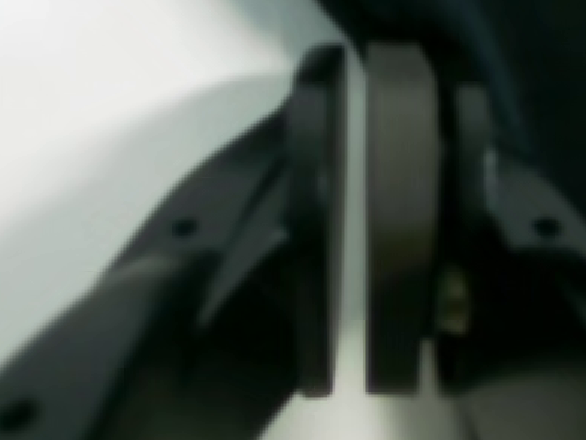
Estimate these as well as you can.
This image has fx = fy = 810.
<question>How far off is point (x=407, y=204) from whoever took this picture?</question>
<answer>About 9.3 centimeters</answer>
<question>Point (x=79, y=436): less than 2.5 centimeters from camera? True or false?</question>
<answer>False</answer>
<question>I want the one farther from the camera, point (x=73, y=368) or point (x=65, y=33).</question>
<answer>Point (x=65, y=33)</answer>
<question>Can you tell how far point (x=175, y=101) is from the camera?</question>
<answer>About 12.3 centimeters</answer>
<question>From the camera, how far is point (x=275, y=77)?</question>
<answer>About 12.1 centimeters</answer>
